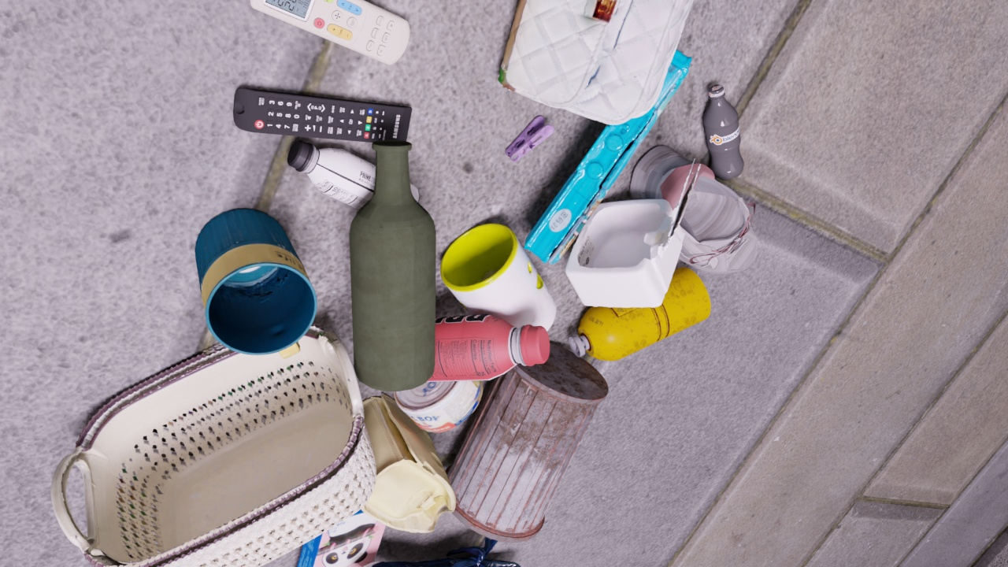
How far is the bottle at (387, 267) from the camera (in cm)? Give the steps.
Endpoints: (388, 142), (398, 391)
True size: about 21.0 cm
Size in pixels = sqrt((398 - 388)^2 + (391 - 142)^2) = 249 px
Focal length: about 720 px
Depth = focal length * true size / size in pixels = 720 * 21.0 / 249 = 60.7 cm
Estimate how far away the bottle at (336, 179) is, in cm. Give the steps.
Endpoints: (289, 150), (373, 193)
True size: about 8.1 cm
Size in pixels = sqrt((373 - 289)^2 + (193 - 150)^2) = 94 px
Depth = focal length * true size / size in pixels = 720 * 8.1 / 94 = 62.0 cm
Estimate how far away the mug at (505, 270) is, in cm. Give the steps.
Endpoints: (482, 224), (549, 330)
True size: about 12.6 cm
Size in pixels = sqrt((549 - 482)^2 + (330 - 224)^2) = 125 px
Depth = focal length * true size / size in pixels = 720 * 12.6 / 125 = 72.6 cm
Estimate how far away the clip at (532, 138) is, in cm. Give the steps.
Endpoints: (508, 156), (546, 118)
True size: about 5.1 cm
Size in pixels = sqrt((546 - 508)^2 + (156 - 118)^2) = 54 px
Depth = focal length * true size / size in pixels = 720 * 5.1 / 54 = 68.0 cm
